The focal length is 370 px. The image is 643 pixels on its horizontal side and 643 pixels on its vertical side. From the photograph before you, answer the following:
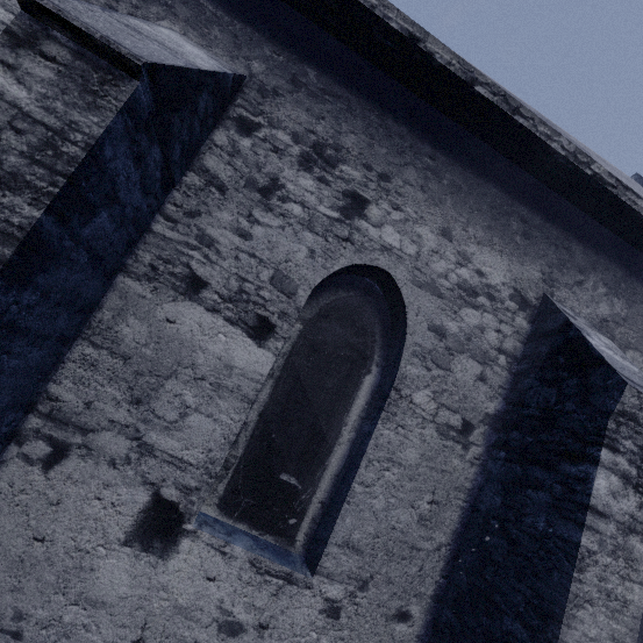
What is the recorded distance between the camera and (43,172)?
6.10ft

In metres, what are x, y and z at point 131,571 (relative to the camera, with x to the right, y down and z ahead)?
(-1.40, 1.85, 2.67)

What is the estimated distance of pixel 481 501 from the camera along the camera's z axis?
3306 millimetres

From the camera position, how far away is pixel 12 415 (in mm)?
2463

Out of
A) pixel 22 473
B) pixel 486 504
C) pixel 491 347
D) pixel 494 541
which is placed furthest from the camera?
pixel 491 347

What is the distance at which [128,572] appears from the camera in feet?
8.74

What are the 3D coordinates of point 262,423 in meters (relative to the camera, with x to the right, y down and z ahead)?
(-0.55, 0.96, 3.43)

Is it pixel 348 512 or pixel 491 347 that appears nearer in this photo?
pixel 348 512

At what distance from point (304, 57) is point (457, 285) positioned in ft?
8.67

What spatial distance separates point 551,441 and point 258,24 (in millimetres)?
4517

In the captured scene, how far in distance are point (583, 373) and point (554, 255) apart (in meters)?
1.62

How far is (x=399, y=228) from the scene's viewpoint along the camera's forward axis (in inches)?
144

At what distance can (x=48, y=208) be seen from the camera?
1.85 meters

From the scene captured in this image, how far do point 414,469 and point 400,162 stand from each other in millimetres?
2951

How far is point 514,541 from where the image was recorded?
2815mm

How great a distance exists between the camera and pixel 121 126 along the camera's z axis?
210cm

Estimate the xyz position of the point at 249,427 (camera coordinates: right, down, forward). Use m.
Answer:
(-0.66, 0.98, 3.40)

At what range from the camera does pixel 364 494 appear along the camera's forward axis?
3164 millimetres

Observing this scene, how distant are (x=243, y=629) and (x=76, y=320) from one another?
2.66 meters

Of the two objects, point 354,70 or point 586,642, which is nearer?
point 586,642

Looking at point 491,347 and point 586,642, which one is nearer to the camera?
point 586,642

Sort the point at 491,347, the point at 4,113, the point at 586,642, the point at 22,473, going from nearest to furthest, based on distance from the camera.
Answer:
1. the point at 4,113
2. the point at 586,642
3. the point at 22,473
4. the point at 491,347

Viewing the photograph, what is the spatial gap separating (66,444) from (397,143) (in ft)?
12.8
